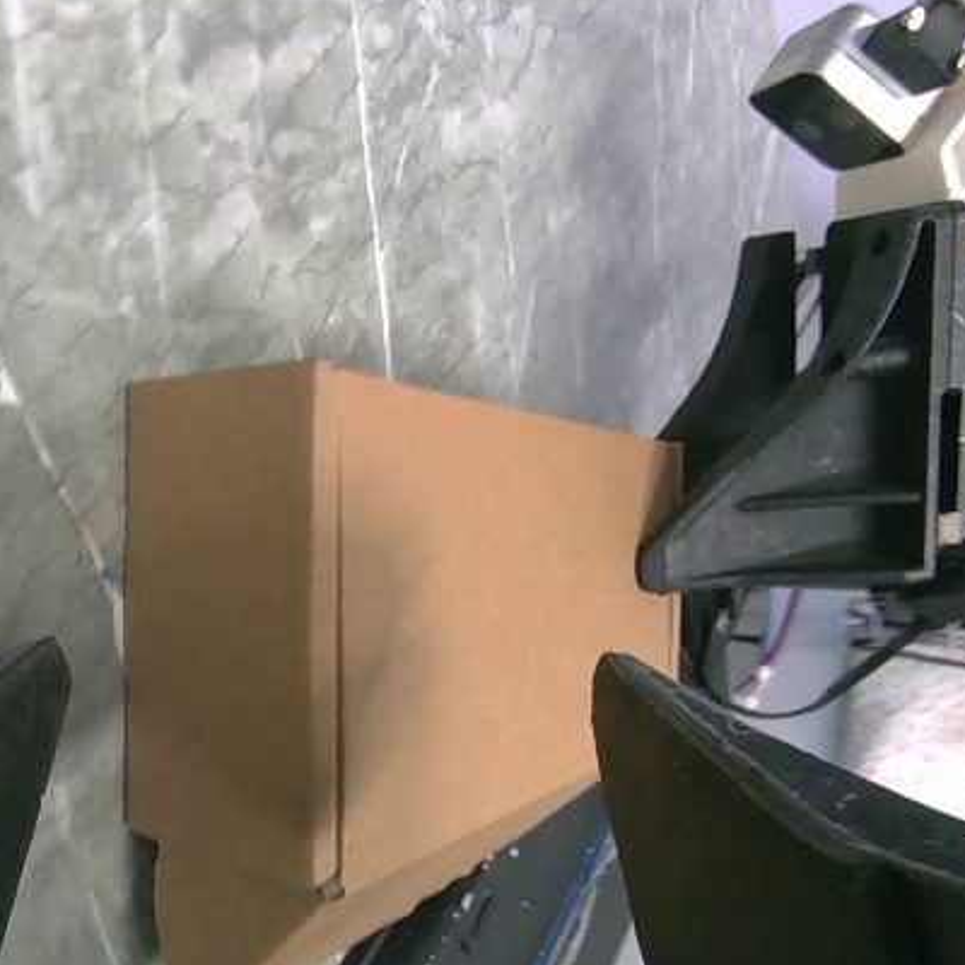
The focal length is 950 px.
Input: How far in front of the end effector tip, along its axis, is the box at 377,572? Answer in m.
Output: About 0.028 m.
